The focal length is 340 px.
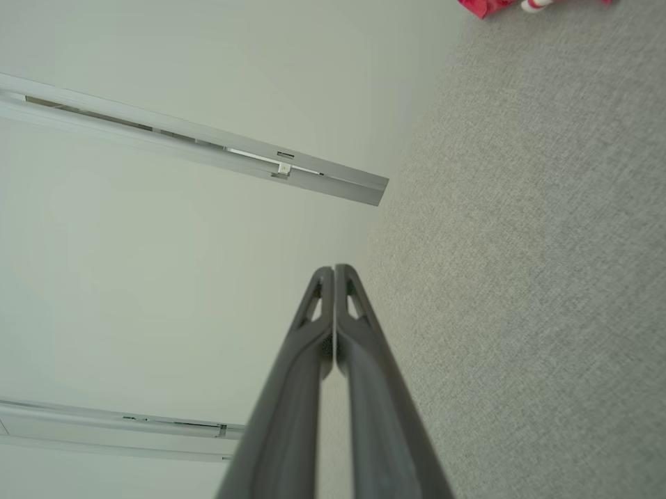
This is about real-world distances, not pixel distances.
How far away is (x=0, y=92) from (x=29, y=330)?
69.4cm

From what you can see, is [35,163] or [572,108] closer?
[572,108]

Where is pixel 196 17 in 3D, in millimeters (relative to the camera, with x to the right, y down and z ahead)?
(-234, -400, 571)

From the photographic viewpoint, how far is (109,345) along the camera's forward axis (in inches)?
39.96

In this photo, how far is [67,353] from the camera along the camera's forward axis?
102.4cm

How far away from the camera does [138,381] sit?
3.666 ft

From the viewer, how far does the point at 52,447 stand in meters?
1.281

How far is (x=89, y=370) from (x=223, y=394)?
44.0 centimetres

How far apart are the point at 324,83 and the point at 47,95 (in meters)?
0.530

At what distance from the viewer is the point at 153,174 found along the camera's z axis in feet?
2.399

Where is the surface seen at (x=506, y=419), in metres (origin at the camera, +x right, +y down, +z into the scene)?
(0.091, 0.089, 0.180)

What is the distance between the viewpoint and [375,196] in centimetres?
79.8

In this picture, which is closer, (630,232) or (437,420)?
(630,232)

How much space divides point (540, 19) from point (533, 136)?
0.084 meters

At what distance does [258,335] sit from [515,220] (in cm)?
93.4

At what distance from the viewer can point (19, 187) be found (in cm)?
72.4

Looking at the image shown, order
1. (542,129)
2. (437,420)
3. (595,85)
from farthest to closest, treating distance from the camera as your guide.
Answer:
(437,420) → (542,129) → (595,85)

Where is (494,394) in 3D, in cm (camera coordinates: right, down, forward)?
(8.9, 8.0, 19.0)

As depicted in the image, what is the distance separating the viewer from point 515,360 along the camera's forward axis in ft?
0.596

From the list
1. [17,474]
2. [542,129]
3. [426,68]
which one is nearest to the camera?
[542,129]

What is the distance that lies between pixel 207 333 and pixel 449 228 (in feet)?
3.017

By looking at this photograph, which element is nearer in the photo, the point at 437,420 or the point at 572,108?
the point at 572,108

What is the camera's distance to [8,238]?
0.791m
